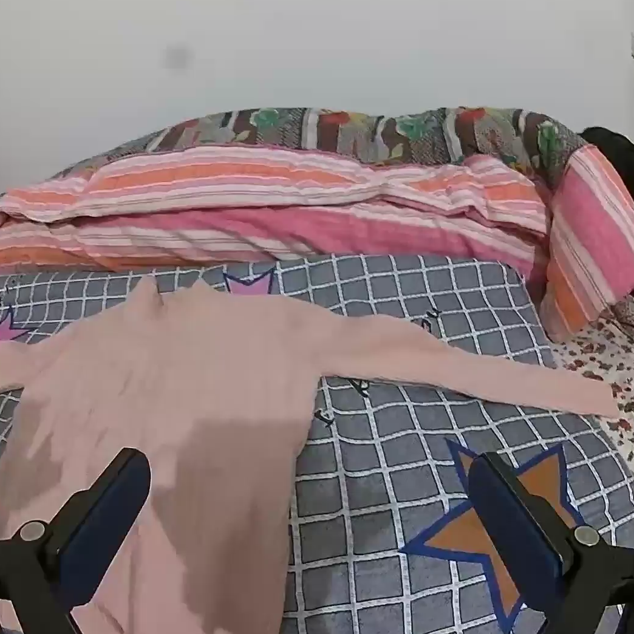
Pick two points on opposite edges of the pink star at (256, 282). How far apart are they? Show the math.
True span: about 7.2 cm
Edge pixels: (226, 286), (273, 280)
Span in the image = sqrt((273 - 226)^2 + (286 - 280)^2) = 47 px
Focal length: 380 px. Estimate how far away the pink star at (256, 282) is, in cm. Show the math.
Depth = focal length * true span / span in the image = 380 * 7.2 / 47 = 58.2 cm
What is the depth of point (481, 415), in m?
0.360
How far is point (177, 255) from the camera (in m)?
0.578
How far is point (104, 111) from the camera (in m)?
0.677
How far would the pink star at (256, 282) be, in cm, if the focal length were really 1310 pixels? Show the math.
Depth = focal length * true span / span in the image = 1310 * 7.2 / 47 = 200.7 cm
